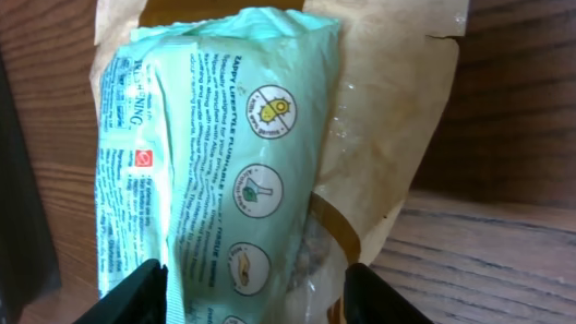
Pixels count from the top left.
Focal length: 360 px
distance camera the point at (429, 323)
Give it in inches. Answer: 2.6
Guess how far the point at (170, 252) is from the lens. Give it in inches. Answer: 3.8
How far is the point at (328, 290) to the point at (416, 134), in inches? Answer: 2.2
